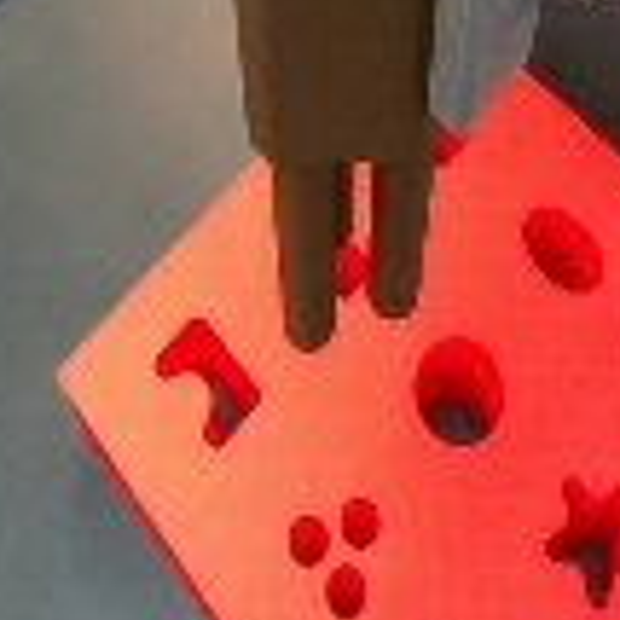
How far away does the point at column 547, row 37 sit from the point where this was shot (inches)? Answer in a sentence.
In this image, the depth of the point at column 547, row 37 is roughly 17.8 in.
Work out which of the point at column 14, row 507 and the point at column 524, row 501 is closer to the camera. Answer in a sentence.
Weighing the point at column 14, row 507 against the point at column 524, row 501 for camera distance, the nearer is the point at column 524, row 501.
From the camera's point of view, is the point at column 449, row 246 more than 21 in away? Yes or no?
no
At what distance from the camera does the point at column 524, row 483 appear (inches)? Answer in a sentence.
In this image, the depth of the point at column 524, row 483 is roughly 13.9 in.
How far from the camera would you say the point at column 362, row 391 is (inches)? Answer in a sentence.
The point at column 362, row 391 lies at roughly 14.5 in from the camera.
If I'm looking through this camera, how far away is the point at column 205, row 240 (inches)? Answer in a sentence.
The depth of the point at column 205, row 240 is 15.6 in.
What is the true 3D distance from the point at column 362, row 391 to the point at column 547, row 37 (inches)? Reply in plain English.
Straight-line distance, the point at column 362, row 391 to the point at column 547, row 37: 7.2 in.
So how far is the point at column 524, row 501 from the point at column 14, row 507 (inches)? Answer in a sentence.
The distance from the point at column 524, row 501 to the point at column 14, row 507 is 8.6 in.
